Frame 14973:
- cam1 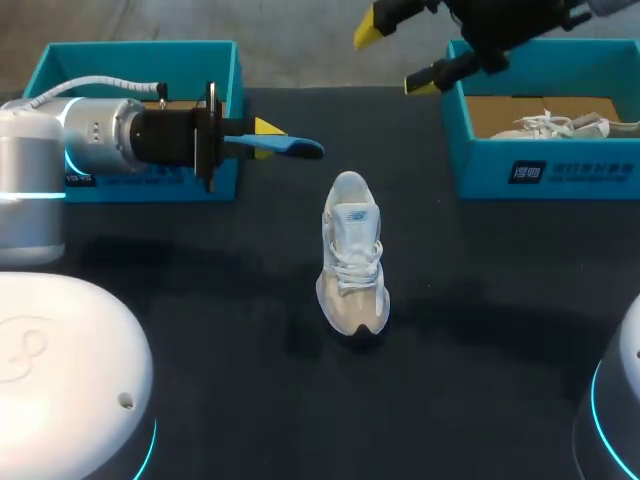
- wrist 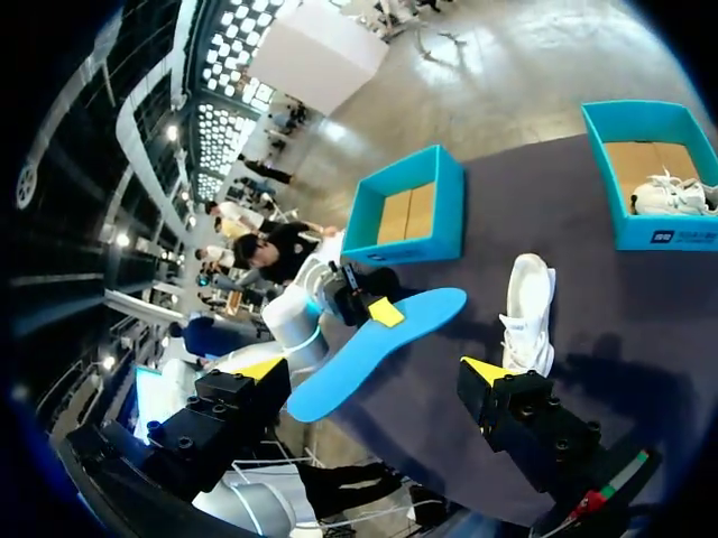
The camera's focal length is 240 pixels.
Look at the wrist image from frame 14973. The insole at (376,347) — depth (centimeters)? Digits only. 25
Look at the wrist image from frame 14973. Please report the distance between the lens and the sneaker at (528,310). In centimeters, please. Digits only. 37
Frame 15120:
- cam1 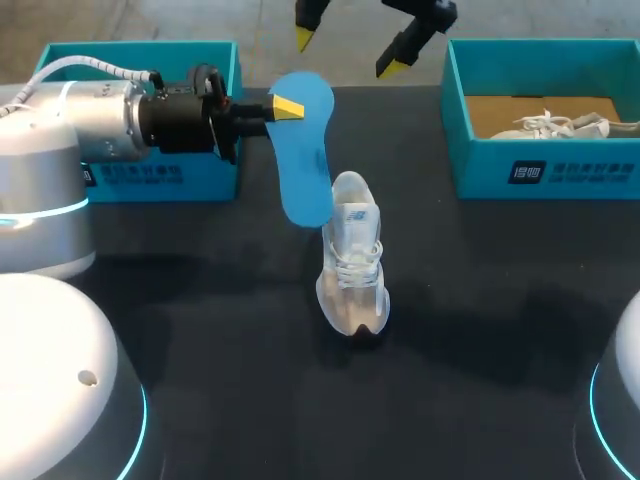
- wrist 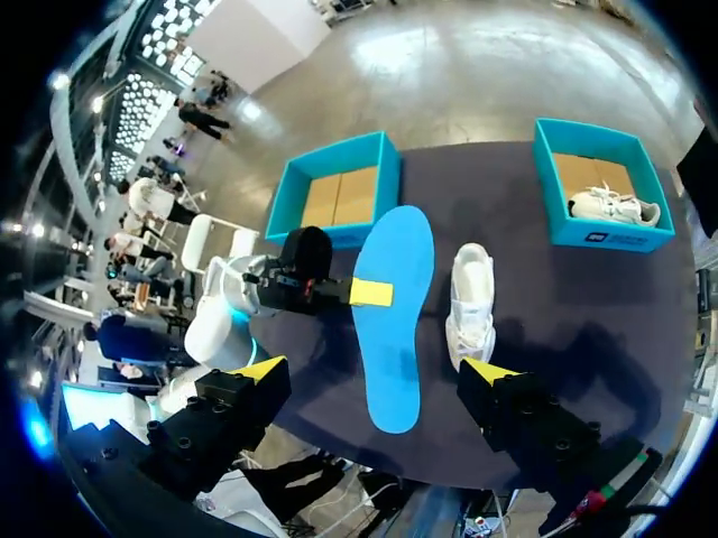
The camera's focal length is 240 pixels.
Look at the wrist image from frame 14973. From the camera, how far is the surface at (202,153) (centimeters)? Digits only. 515
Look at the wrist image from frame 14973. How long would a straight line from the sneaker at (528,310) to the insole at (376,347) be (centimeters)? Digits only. 31
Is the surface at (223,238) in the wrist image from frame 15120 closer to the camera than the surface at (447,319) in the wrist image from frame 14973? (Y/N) N
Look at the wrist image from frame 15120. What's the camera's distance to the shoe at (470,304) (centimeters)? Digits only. 37
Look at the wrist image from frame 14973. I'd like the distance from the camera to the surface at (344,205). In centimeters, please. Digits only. 298
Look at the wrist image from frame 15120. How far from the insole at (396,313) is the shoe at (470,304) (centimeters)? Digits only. 19
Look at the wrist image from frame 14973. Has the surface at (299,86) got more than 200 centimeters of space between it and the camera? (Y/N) Y
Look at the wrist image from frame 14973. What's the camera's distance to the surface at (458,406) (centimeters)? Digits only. 48
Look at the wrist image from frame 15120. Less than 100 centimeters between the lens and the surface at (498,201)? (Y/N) Y
